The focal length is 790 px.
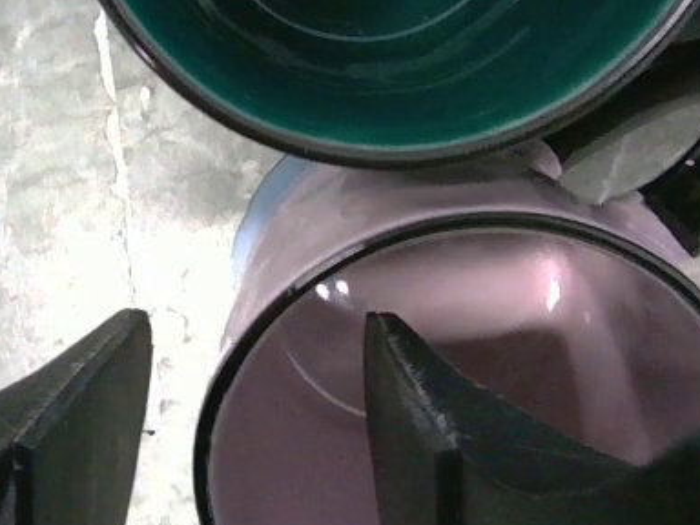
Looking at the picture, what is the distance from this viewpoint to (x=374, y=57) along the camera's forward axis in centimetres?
17.9

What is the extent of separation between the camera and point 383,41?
0.180 meters

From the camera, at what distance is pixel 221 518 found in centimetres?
13.1

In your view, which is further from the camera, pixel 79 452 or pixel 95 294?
pixel 95 294

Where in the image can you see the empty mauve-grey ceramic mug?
[567, 323]

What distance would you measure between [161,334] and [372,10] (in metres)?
0.102

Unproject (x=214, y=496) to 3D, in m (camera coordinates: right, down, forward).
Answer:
(-0.023, 0.038, 0.130)

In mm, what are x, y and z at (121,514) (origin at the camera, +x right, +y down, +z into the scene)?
(-37, 40, 125)

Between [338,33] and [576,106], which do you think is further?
[338,33]

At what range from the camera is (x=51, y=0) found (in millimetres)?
183

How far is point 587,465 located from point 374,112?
61 mm

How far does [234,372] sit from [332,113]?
4.1cm

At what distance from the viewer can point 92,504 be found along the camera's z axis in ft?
0.341

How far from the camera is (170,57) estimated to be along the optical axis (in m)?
0.101

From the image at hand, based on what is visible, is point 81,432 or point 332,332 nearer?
point 81,432

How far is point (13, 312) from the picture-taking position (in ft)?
0.688

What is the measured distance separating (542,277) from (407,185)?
74 millimetres

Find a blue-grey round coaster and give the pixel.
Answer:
(257,223)

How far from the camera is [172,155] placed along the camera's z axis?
197mm
